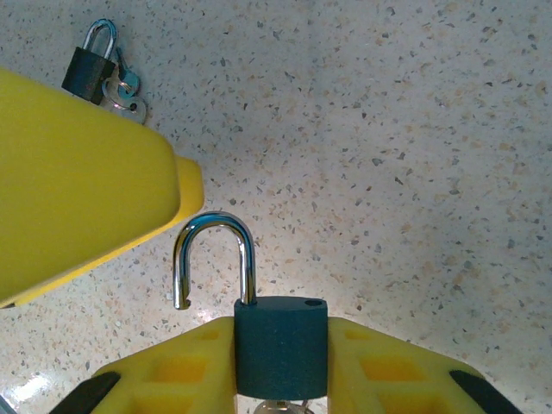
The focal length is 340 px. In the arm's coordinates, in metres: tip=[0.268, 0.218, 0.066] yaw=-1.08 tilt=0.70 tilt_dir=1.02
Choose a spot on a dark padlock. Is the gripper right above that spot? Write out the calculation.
Dark padlock: pixel (280, 345)
Going straight down, the gripper lands at: (282, 335)
Gap right in the image ≈ 0.004 m
Gap up in the image ≈ 0.000 m
Image right, in the arm's axes = (cos(yaw), sin(yaw)) = (cos(-1.08), sin(-1.08)) = (0.471, -0.882)
Image up, in the arm's axes = (-sin(yaw), cos(yaw)) = (0.882, 0.471)
Move = gap right · image right + gap up · image up = 0.004 · (0.471, -0.882) + 0.000 · (0.882, 0.471) = (0.002, -0.004) m
New position = tip + move = (0.268, 0.218) + (0.002, -0.004) = (0.270, 0.214) m
Length of the move = √(0.002² + (-0.004)²) = 0.004 m
Lined up (within 0.02 m)? 0.004 < 0.02, so yes
